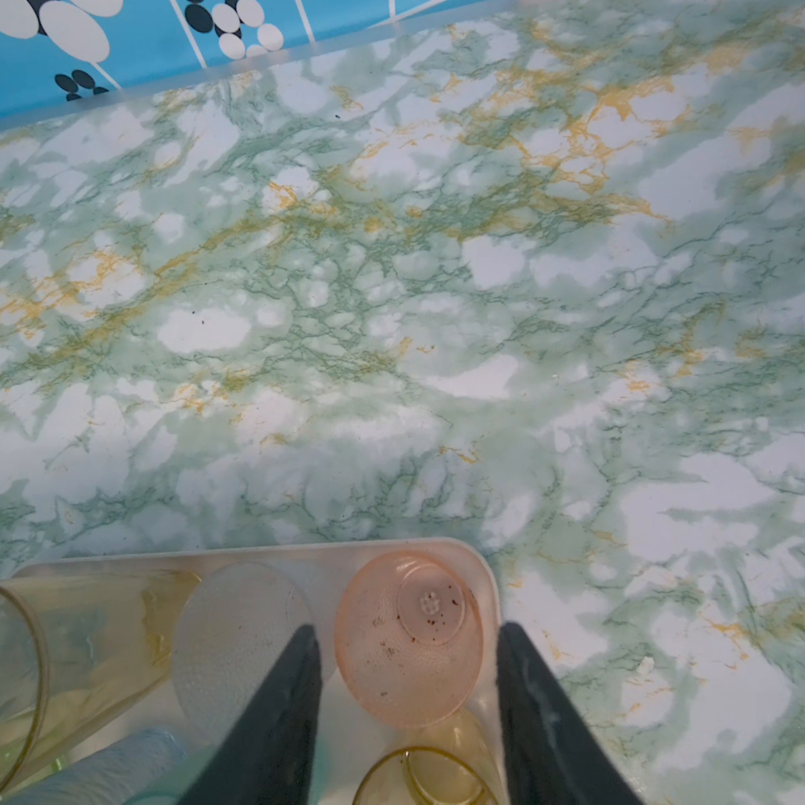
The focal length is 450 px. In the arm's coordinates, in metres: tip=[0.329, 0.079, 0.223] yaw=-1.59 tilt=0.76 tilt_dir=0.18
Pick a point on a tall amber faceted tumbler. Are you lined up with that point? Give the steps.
Tall amber faceted tumbler: at (90, 649)
Where the gripper would land if it went straight down: (450, 579)
Offset right in the picture: about -0.169 m
Offset up in the picture: about -0.029 m
Picture right, in the arm's axes = (cos(yaw), sin(yaw)) = (cos(-1.59), sin(-1.59)) = (-0.019, -1.000)
Picture up, in the arm's axes = (-sin(yaw), cos(yaw)) = (1.000, -0.019)
Move = offset right * picture right + offset up * picture up = -0.169 * (-0.019, -1.000) + (-0.029) * (1.000, -0.019) = (-0.026, 0.170) m
Goal = tip + move = (0.329, 0.079) + (-0.026, 0.170) = (0.303, 0.249) m
Length of the move = sqrt((-0.026)^2 + 0.170^2) = 0.172 m
Lined up (within 0.02 m)? 0.172 >= 0.02, so no
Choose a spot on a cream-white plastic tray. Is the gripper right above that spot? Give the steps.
Cream-white plastic tray: at (337, 736)
Where the gripper would land if it went straight down: (450, 579)
Offset right in the picture: about -0.083 m
Offset up in the picture: about -0.097 m
Picture right, in the arm's axes = (cos(yaw), sin(yaw)) = (cos(-1.59), sin(-1.59)) = (-0.019, -1.000)
Picture up, in the arm's axes = (-sin(yaw), cos(yaw)) = (1.000, -0.019)
Move = offset right * picture right + offset up * picture up = -0.083 * (-0.019, -1.000) + (-0.097) * (1.000, -0.019) = (-0.095, 0.085) m
Goal = tip + move = (0.329, 0.079) + (-0.095, 0.085) = (0.234, 0.164) m
Length of the move = sqrt((-0.095)^2 + 0.085^2) = 0.127 m
Lined up (within 0.02 m)? 0.127 >= 0.02, so no
